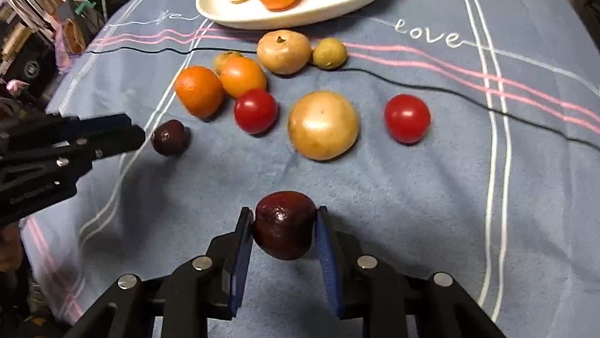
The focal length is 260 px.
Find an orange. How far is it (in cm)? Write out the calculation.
Pixel: (197, 87)
Edge pixels: (182, 103), (218, 77)
Size in the image = √((218 − 182)² + (103 − 77)²) = 44 px
True size ≈ 3.5 cm
Distance = focal length × true size ÷ size in the image = 260 × 3.5 ÷ 44 = 20.7 cm
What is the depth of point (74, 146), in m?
0.107
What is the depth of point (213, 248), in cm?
9.0
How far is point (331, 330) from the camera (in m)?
0.117
